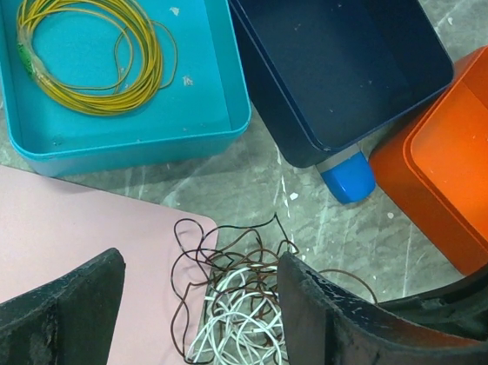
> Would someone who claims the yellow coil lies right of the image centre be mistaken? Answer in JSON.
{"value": "yes"}
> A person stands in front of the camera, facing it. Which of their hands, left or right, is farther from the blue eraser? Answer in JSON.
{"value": "right"}
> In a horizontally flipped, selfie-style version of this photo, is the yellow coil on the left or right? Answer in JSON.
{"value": "right"}
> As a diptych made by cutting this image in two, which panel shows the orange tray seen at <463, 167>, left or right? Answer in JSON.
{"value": "right"}
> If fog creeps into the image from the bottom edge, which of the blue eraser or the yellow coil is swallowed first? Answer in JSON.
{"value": "the blue eraser"}
